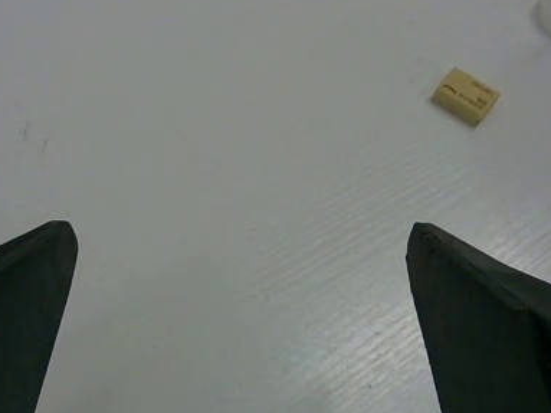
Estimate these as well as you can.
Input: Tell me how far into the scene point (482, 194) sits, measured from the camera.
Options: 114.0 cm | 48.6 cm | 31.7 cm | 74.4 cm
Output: 31.7 cm
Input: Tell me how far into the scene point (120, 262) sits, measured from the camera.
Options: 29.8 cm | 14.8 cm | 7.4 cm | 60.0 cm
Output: 29.8 cm
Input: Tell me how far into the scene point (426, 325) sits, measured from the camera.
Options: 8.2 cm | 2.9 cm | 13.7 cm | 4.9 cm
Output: 13.7 cm
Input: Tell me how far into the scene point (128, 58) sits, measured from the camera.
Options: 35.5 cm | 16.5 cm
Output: 35.5 cm
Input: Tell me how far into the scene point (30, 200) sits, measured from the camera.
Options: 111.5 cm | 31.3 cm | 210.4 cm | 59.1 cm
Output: 31.3 cm
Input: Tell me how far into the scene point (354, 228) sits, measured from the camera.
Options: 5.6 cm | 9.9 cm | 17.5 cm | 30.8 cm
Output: 30.8 cm
